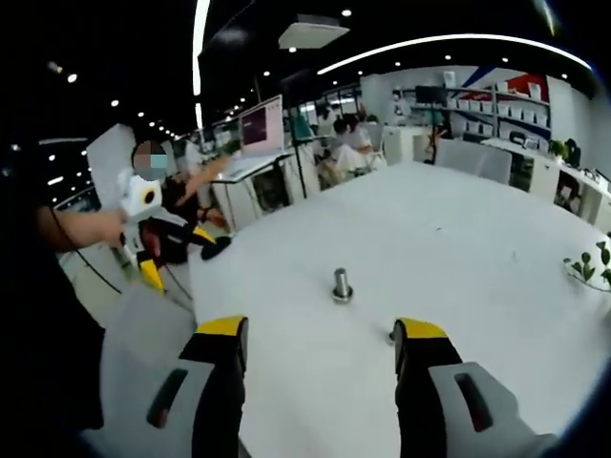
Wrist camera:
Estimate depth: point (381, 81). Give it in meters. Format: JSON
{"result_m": 3.024}
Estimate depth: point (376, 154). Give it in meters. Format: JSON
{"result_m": 2.216}
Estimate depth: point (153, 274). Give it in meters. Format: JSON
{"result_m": 0.232}
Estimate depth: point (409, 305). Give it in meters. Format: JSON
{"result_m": 0.292}
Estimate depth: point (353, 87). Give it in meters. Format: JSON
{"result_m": 3.387}
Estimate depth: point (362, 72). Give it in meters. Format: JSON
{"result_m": 3.138}
